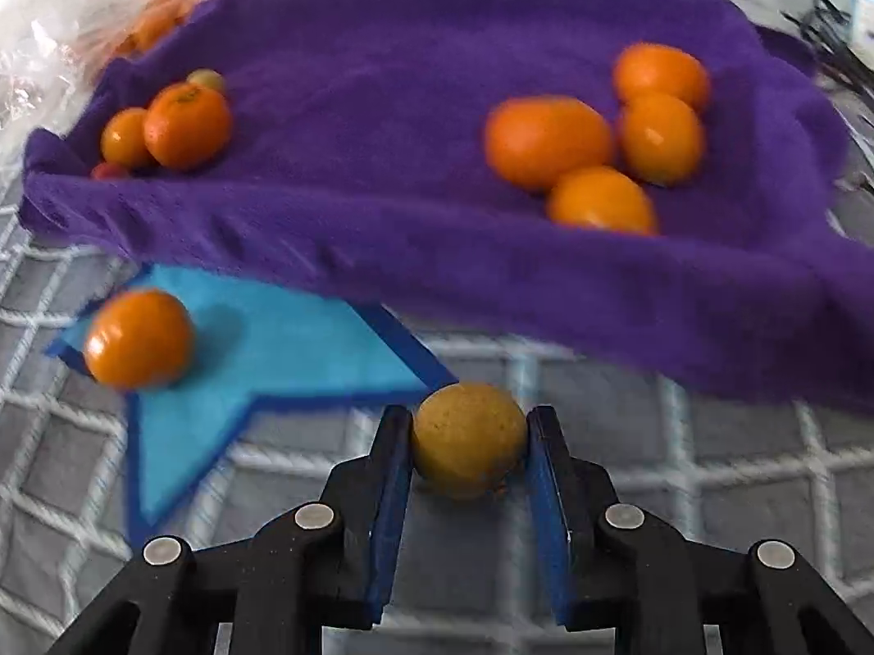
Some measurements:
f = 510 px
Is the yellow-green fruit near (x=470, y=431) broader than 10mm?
Yes.

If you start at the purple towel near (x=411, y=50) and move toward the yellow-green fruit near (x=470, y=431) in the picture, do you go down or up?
down

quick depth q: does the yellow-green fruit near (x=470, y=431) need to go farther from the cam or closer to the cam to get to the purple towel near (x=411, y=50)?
farther

